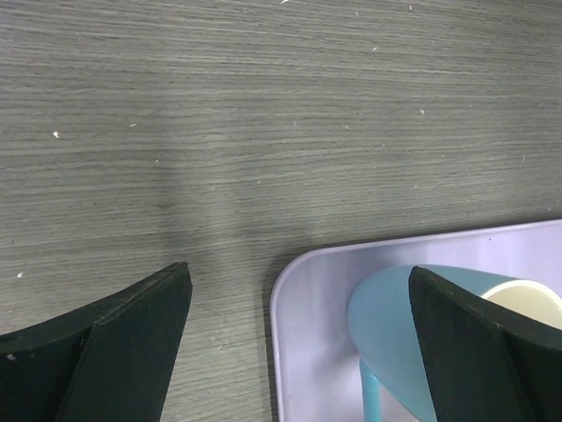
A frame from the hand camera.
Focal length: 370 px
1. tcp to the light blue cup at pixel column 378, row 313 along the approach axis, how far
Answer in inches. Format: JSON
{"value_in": 0.5}
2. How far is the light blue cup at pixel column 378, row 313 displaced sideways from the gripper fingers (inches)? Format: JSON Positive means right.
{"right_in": 1.7}
